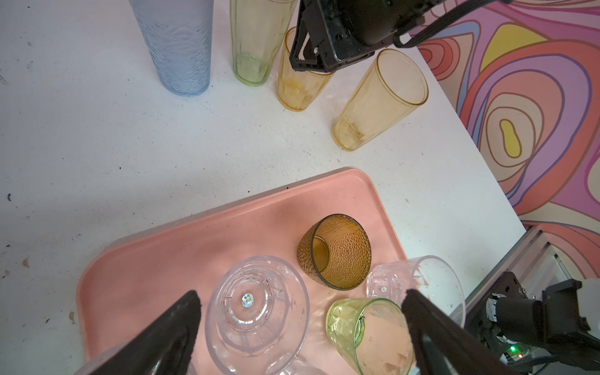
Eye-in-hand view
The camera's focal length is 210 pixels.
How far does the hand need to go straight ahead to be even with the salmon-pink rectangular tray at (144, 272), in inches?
~3.9 in.
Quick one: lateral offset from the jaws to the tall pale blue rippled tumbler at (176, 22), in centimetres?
12.1 cm left.
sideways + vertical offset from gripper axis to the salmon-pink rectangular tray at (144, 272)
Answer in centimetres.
16.4 cm left, 8.9 cm down.
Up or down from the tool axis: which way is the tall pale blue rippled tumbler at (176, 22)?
Up.
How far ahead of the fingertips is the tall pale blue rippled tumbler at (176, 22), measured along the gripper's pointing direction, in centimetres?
~19.1 cm.
